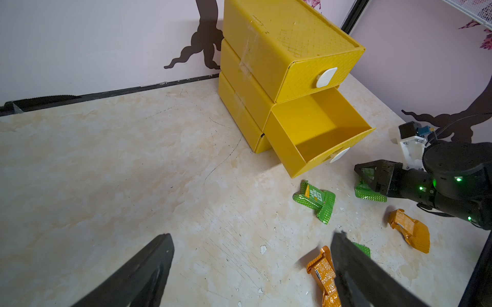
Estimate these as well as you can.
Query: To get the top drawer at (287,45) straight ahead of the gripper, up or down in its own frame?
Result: Up
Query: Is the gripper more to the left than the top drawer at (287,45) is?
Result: Yes
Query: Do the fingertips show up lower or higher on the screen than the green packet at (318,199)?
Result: Lower
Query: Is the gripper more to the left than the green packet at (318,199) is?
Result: Yes
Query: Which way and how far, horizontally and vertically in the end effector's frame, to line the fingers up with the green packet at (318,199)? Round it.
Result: Right by 15 centimeters, down by 17 centimeters
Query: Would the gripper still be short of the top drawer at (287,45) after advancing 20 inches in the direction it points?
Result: No
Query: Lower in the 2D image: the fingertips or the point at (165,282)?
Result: The point at (165,282)
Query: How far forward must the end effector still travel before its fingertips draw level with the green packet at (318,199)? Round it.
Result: 21 centimeters
